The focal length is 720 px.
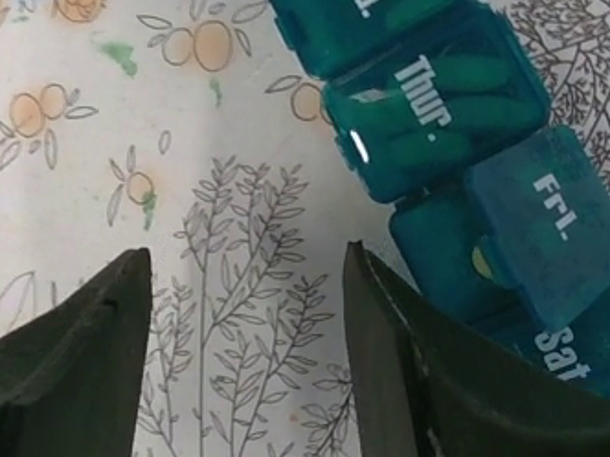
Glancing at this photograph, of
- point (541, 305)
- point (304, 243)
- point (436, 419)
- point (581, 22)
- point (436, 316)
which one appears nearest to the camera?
point (436, 419)

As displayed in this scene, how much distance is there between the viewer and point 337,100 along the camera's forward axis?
0.490 feet

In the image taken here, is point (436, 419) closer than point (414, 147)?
Yes

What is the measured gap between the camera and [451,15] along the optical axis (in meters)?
0.141

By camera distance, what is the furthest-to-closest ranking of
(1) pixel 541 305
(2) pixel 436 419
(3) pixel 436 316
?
(1) pixel 541 305 > (3) pixel 436 316 > (2) pixel 436 419

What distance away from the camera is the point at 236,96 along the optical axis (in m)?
0.180

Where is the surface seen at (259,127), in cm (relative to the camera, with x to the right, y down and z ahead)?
(-1.1, -2.5, 18.0)

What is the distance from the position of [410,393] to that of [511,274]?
51 mm

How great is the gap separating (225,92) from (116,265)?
6.8cm

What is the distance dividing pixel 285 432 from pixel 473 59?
0.341 ft

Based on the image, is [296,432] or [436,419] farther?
[296,432]

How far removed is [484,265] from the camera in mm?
142

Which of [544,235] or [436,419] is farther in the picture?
[544,235]

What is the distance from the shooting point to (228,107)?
0.595 ft

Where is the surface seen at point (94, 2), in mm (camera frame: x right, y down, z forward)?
(-57, -61, 189)

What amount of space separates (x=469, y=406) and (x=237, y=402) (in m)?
0.126

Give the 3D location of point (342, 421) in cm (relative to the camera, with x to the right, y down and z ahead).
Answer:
(0.9, 4.7, 18.3)

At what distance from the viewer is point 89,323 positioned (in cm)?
10.0

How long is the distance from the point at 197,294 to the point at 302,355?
0.032 meters

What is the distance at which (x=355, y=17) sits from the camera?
14.6 centimetres

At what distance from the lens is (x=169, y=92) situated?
0.186 m

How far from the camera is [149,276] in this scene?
15.0cm

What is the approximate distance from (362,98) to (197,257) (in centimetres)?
6.8
